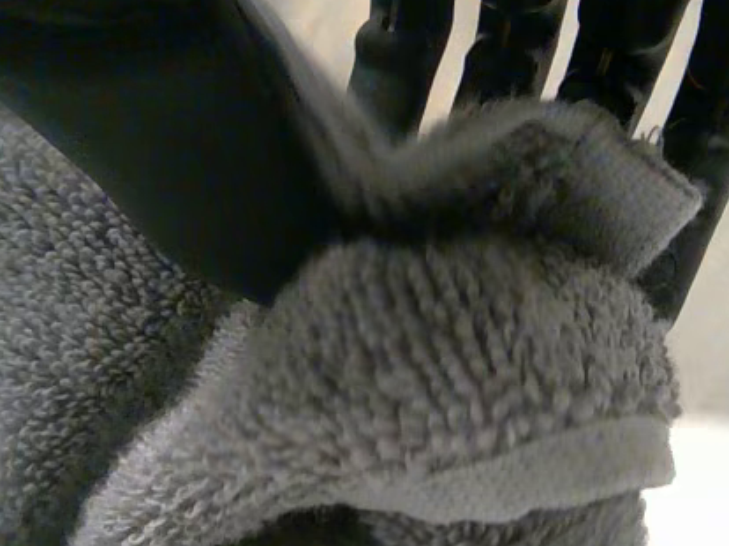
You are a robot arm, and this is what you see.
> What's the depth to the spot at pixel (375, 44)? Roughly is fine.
approx. 150 mm
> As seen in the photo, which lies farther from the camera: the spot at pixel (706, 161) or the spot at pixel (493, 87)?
the spot at pixel (493, 87)
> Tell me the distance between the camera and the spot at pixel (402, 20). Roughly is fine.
approx. 148 mm
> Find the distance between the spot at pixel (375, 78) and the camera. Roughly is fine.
approx. 150 mm
